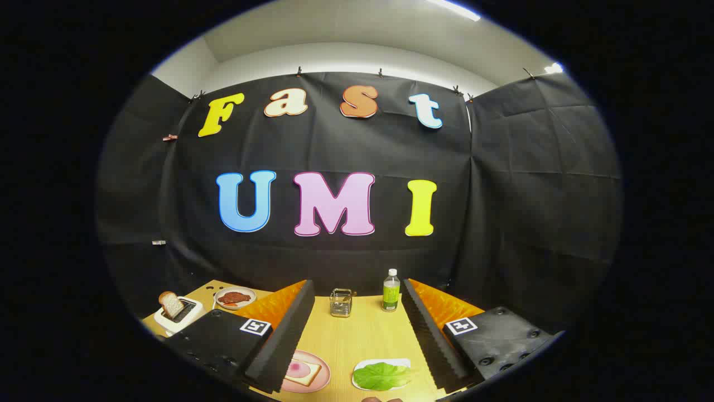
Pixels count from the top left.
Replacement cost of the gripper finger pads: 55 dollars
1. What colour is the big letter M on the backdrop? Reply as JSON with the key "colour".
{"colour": "purple"}
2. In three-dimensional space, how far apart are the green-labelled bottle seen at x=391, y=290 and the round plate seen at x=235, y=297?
About 64.9 cm.
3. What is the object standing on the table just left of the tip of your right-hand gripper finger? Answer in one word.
Bottle
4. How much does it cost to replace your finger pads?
Replacing the finger pads costs 55 dollars.
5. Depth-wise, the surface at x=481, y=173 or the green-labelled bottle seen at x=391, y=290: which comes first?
The green-labelled bottle seen at x=391, y=290.
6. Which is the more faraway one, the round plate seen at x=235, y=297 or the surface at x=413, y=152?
The surface at x=413, y=152.
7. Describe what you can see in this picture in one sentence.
Through a round fisheye view, my gripper's two fingers reach over a wooden table holding food items, a bottle and a small container, in front of a black cloth backdrop with colourful letters reading 'Fast UMI'.
